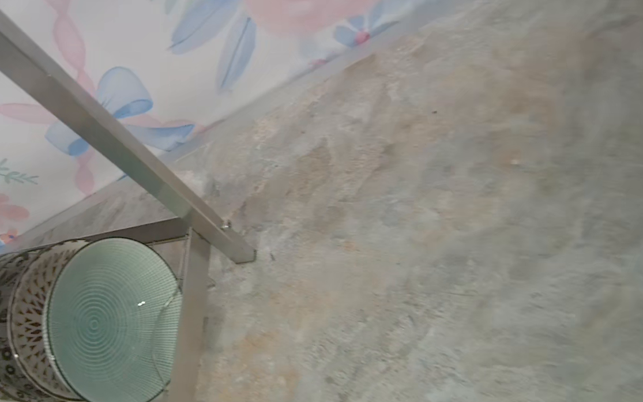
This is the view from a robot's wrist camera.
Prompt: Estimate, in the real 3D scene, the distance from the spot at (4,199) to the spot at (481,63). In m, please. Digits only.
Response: 0.567

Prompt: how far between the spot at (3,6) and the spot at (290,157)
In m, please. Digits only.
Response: 0.296

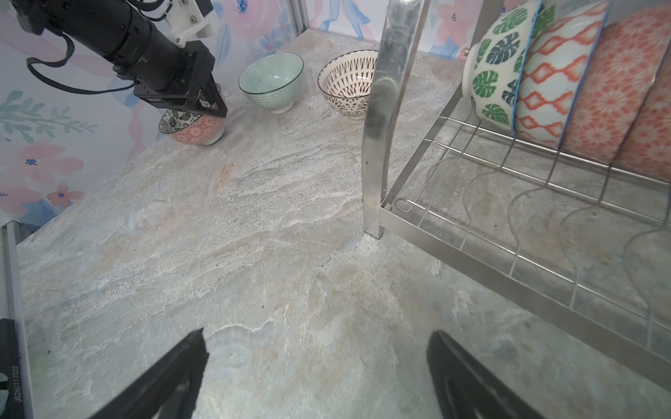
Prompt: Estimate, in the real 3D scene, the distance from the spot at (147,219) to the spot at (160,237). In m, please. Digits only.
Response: 0.049

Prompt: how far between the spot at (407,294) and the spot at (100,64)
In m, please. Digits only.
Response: 0.589

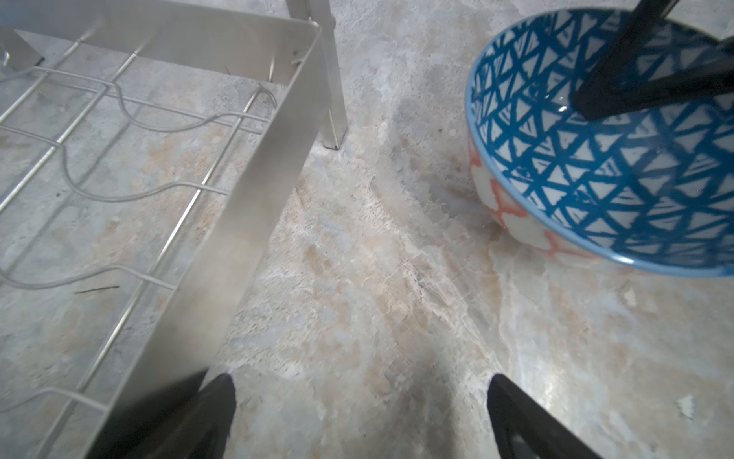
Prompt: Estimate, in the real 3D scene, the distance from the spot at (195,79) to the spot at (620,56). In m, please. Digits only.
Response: 0.255

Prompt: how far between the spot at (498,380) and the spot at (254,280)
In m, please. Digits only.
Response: 0.117

